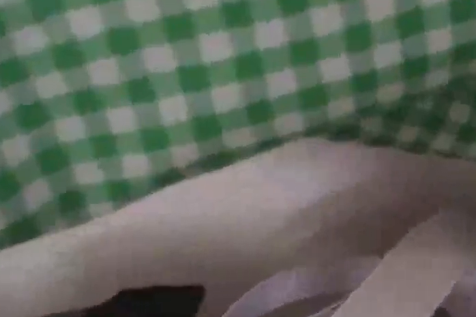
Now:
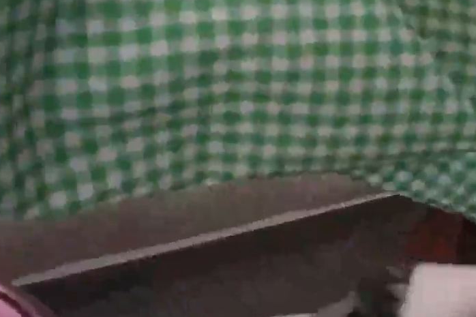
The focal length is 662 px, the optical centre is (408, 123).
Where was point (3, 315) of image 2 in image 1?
out of view
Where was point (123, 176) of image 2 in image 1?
out of view
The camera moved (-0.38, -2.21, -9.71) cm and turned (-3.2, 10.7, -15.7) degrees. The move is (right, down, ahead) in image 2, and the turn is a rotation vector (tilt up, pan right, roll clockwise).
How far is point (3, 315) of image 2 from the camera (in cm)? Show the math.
In image 1: out of view, so can't triangulate
Depth ~ 28.6 cm
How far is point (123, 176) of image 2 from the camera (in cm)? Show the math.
In image 1: out of view, so can't triangulate
Depth ~ 15.1 cm
